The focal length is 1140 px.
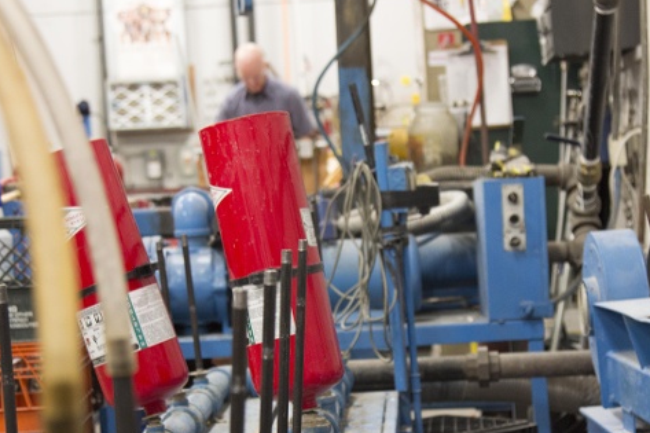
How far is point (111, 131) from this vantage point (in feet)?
31.9

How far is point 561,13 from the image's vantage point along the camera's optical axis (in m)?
5.45

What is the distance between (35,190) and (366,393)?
266 cm

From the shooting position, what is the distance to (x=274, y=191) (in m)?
2.39

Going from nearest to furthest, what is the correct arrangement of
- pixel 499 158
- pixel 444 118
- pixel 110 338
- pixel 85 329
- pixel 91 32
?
pixel 110 338 < pixel 85 329 < pixel 499 158 < pixel 444 118 < pixel 91 32

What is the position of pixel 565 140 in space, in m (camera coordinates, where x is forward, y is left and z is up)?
(5.08, -1.07, 0.34)

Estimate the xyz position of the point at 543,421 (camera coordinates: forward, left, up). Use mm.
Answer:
(4022, -771, -723)

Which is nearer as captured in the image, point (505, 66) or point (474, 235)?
point (474, 235)

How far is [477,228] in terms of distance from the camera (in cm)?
436

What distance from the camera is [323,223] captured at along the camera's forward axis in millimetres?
4330

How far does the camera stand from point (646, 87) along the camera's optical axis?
171 inches

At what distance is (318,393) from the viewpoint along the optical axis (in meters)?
2.47

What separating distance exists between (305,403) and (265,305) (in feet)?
2.56

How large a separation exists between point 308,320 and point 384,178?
1064 mm

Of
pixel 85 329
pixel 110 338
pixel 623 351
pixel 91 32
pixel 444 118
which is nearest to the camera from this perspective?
pixel 110 338

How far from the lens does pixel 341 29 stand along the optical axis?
182 inches

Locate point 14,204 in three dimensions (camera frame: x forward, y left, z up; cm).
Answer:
(454, 122, 5)

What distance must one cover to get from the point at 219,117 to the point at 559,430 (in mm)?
2713

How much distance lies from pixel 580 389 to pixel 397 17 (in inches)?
229

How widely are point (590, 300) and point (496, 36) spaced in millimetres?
4237

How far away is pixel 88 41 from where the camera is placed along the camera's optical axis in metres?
9.99

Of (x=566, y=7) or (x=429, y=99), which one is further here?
(x=429, y=99)

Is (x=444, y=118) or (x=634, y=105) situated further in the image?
(x=444, y=118)
